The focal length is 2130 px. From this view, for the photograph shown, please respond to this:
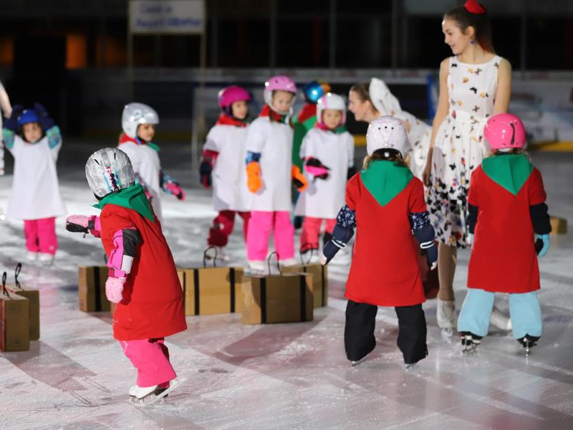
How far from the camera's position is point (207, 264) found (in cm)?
1751

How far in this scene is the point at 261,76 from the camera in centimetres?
4885

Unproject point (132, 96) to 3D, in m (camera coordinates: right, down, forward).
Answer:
(-3.50, -2.69, 48.24)

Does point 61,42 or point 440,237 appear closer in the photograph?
point 440,237

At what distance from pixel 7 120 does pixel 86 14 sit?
1361 inches

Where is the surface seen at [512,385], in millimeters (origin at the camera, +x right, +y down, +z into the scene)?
(1122, 844, 10584)

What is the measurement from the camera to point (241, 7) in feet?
165

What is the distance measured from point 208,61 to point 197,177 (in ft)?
61.3

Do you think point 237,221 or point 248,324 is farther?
point 237,221

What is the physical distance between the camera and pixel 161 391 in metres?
9.93

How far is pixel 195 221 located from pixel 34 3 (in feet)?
101

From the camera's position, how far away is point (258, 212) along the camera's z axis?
16659 mm

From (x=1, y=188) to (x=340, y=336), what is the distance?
17.1 meters

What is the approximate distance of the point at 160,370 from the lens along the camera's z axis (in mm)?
9852

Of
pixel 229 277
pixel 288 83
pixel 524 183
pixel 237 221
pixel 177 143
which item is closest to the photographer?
pixel 524 183

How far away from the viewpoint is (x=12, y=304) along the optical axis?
11867mm

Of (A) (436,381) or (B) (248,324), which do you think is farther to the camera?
(B) (248,324)

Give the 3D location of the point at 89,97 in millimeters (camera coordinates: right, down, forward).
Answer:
(-4594, -2743, 49490)

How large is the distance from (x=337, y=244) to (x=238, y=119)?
21.3ft

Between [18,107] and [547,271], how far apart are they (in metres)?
4.65

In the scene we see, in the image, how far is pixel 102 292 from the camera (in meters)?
14.2

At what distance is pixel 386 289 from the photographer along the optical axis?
1091 centimetres

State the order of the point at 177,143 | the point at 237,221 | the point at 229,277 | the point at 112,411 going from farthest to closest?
1. the point at 177,143
2. the point at 237,221
3. the point at 229,277
4. the point at 112,411
